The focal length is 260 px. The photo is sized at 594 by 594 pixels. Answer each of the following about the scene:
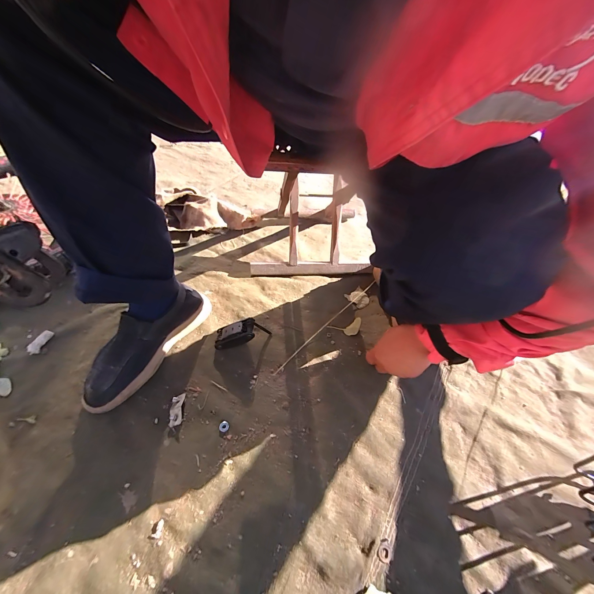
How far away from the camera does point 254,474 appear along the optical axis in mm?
389

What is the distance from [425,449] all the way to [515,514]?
13.6 cm

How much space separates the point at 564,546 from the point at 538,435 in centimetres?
14.6

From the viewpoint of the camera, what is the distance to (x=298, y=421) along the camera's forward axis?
0.44 metres

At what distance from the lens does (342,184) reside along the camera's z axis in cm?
59.9

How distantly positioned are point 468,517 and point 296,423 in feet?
0.90

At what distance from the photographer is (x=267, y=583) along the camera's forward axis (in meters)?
0.32

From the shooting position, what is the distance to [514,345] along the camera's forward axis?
0.28 m

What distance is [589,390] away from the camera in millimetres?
499

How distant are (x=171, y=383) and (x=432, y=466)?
1.516 feet

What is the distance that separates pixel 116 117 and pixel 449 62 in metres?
0.34

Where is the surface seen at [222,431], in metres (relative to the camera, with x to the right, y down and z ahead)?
(-0.123, 0.221, 0.420)

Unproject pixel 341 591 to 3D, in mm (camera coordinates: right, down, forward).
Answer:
(55, 364, 316)

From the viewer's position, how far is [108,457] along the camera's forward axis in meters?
0.39

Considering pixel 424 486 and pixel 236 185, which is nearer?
pixel 424 486

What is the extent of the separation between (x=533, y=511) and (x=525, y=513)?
1.4cm

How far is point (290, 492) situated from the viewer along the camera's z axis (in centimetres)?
37.7

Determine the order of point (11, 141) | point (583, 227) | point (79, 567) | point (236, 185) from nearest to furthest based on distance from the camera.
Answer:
point (583, 227) < point (11, 141) < point (79, 567) < point (236, 185)

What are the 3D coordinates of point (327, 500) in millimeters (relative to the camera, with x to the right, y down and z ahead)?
(44, 299, 375)

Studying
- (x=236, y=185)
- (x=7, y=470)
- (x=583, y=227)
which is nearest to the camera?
(x=583, y=227)

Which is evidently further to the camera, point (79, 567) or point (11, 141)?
point (79, 567)

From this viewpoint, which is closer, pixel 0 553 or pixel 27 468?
pixel 0 553

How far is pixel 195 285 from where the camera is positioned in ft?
2.02
